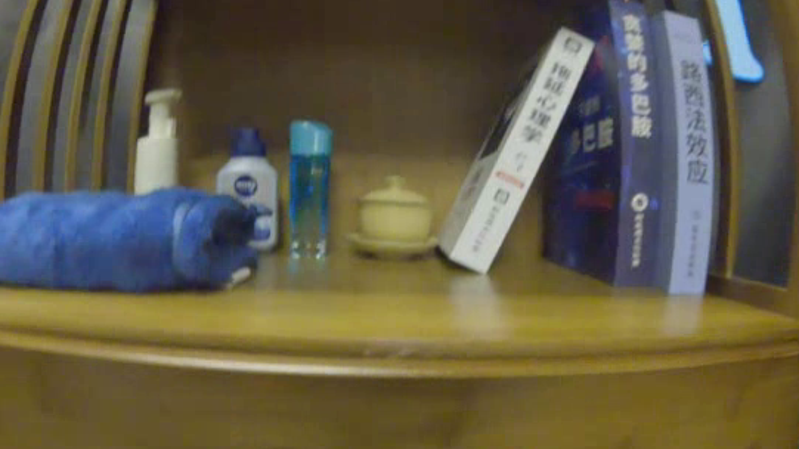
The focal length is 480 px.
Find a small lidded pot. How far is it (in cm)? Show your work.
Location: (395, 213)
Edge pixels: (356, 217), (433, 217)
Span in pixels = 433 - 356 = 77 px
True span ≈ 7.0 cm
Distance from the camera = focal length · true span / span in pixels = 480 · 7.0 / 77 = 43.6 cm
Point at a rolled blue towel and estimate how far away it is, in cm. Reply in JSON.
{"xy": [110, 240], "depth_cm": 22.9}
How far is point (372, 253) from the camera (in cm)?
44.4
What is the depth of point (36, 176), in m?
0.295
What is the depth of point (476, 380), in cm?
17.8
